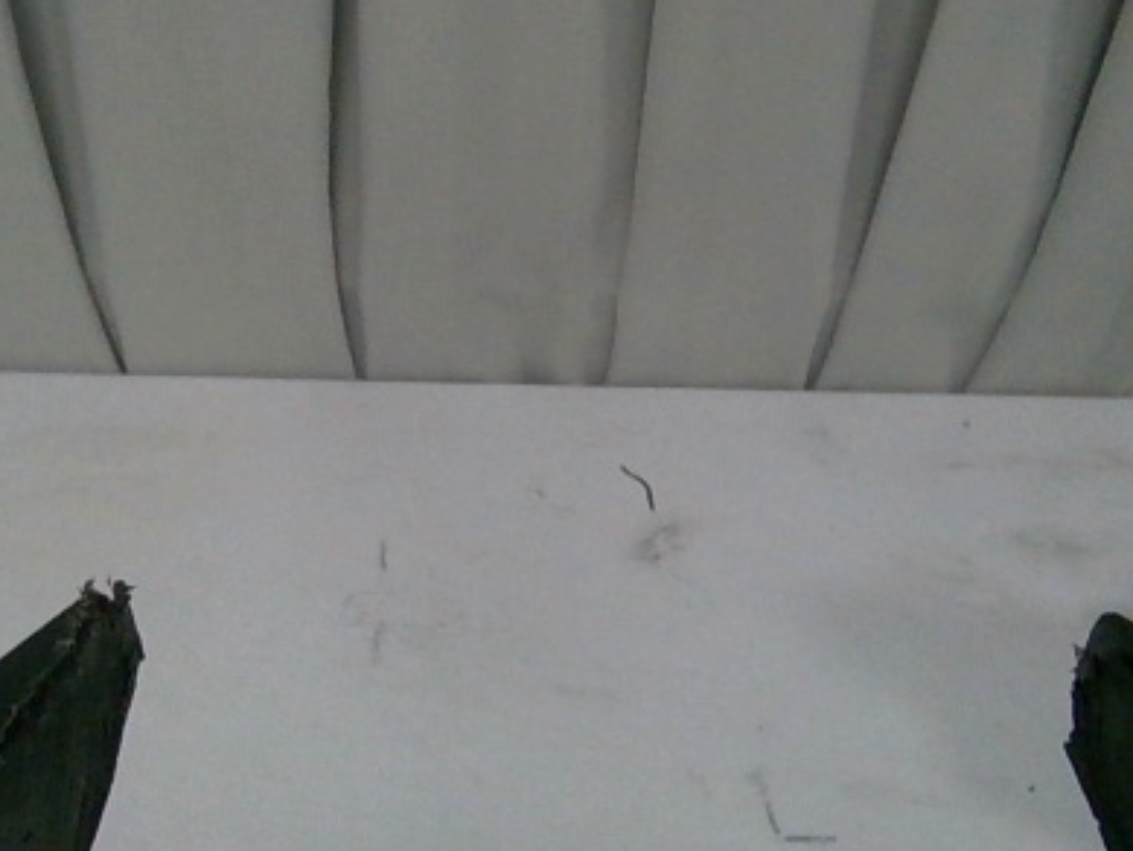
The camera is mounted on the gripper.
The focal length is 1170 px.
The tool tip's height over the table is 27 cm.
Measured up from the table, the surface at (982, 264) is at 9 cm.
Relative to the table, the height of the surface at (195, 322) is 4 cm.
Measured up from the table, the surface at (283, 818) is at 0 cm.
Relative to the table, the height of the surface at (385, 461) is 0 cm.
